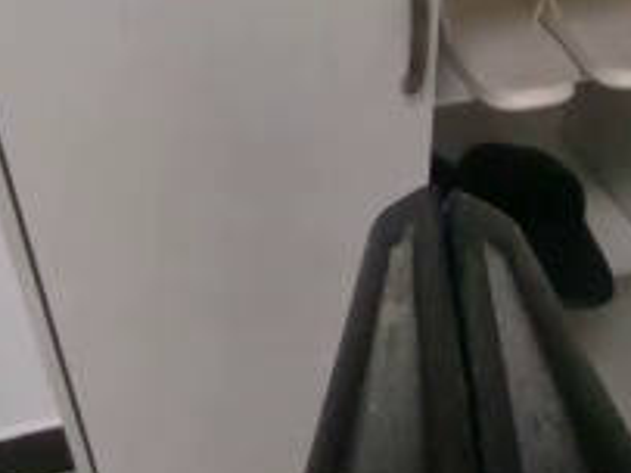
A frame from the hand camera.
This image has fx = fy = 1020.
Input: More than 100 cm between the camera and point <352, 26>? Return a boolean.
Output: False
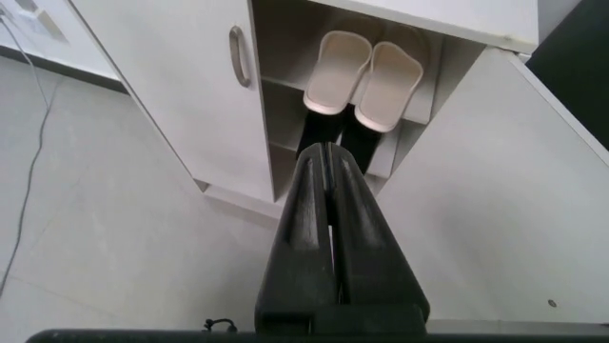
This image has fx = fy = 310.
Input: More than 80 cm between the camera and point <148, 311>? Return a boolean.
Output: True
